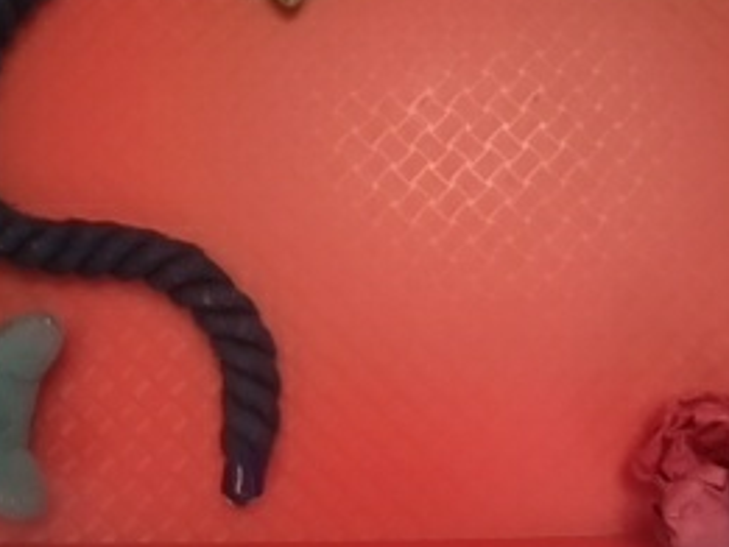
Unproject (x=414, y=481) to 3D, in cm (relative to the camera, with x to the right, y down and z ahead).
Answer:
(1.5, 6.1, 26.9)

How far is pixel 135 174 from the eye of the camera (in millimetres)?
282

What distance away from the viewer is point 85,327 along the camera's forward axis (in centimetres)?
27.6

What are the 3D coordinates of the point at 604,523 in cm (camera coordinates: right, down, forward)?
(7.0, 7.3, 26.5)

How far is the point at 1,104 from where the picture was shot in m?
0.29

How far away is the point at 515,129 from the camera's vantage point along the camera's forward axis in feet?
0.91

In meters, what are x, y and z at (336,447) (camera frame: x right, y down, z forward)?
(-0.008, 0.051, 0.271)

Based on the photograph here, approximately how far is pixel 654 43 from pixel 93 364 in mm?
195

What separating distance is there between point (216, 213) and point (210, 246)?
10mm

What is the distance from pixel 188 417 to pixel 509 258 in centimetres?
10.6

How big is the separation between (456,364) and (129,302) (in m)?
0.10

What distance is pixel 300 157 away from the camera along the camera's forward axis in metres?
0.28

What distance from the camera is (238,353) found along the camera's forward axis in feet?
0.86

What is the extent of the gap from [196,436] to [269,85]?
108 millimetres

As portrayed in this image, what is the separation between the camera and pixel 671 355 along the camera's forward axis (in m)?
0.27

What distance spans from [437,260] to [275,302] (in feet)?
0.16

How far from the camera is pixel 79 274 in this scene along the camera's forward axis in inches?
10.74

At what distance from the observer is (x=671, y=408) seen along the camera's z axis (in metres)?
0.26
